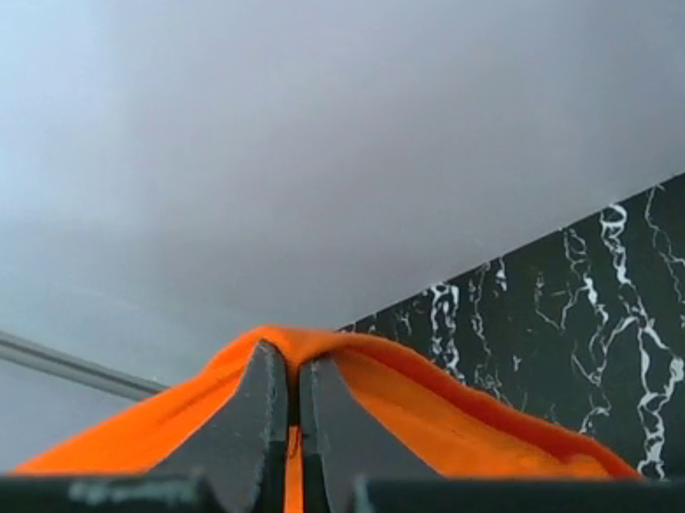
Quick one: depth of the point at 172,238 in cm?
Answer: 75.7 centimetres
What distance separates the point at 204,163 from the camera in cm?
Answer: 65.0 centimetres
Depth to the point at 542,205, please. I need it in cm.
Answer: 71.3 centimetres
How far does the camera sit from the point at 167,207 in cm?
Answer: 70.9 centimetres
